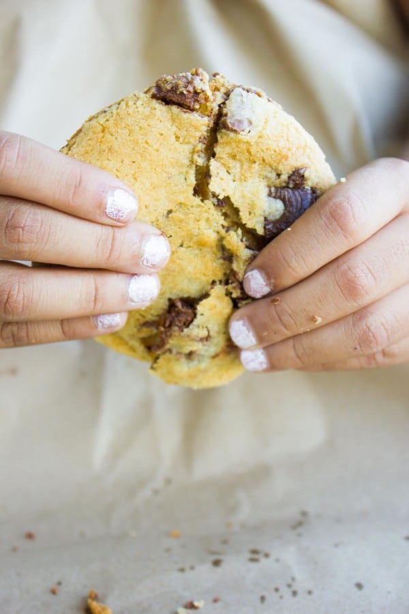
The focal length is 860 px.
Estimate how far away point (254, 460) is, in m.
0.29
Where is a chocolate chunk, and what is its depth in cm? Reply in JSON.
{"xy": [172, 322], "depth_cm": 22.6}
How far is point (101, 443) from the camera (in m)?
0.29
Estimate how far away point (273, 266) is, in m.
0.21
